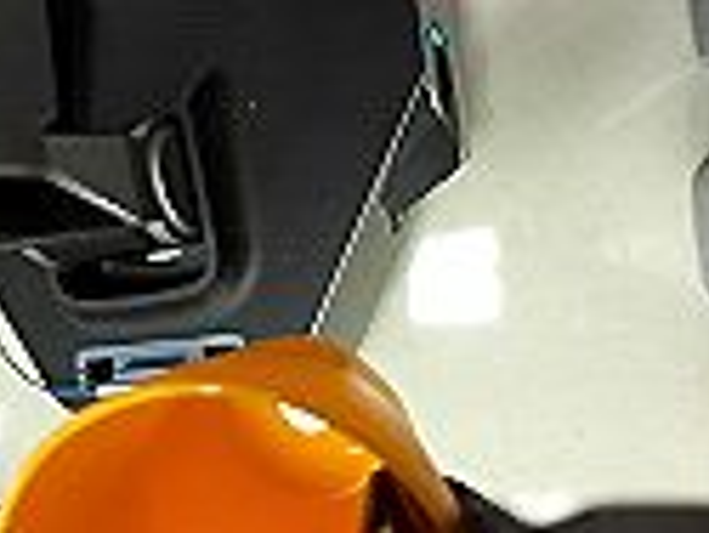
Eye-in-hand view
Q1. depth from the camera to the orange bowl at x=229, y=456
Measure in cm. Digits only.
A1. 17.7

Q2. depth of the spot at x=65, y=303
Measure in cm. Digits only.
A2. 54.1

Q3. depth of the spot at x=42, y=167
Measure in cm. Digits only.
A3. 36.3

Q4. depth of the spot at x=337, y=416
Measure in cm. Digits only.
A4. 12.0

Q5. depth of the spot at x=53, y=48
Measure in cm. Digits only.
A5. 57.8

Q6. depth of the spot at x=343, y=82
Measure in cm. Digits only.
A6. 47.4

